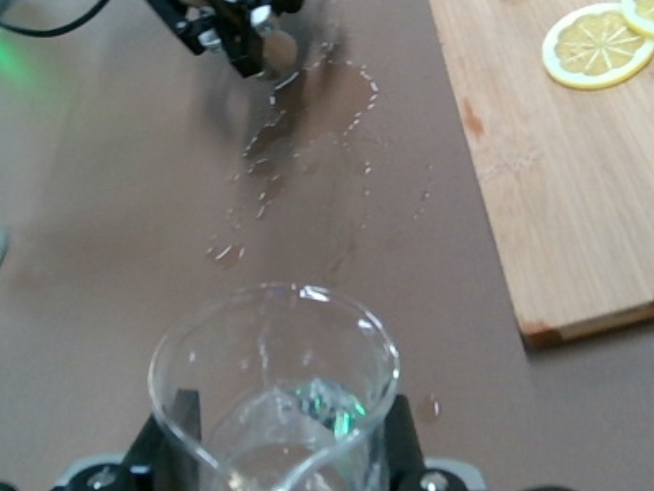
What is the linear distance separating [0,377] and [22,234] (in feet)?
0.46

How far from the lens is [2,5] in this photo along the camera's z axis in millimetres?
918

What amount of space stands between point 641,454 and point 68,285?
1.313 ft

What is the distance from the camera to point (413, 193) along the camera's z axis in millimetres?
365

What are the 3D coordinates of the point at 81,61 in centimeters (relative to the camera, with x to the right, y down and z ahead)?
(-27.0, -20.3, 68.2)

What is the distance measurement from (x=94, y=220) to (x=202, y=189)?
4.40 inches

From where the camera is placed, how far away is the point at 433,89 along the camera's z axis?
1.305ft

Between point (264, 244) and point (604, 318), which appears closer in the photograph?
point (604, 318)

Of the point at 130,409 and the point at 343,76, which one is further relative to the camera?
the point at 343,76

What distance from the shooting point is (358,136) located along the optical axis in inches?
16.16

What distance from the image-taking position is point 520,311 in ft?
0.92

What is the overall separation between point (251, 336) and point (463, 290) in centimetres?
15.7

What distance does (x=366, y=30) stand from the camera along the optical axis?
462 mm

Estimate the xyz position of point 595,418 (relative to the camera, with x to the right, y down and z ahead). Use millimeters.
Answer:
(109, 70, 262)

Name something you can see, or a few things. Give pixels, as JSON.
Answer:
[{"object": "clear glass beaker", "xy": [274, 431]}]

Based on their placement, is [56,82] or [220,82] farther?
[56,82]

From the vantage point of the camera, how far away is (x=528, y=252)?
0.961ft

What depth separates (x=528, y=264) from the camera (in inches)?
11.43
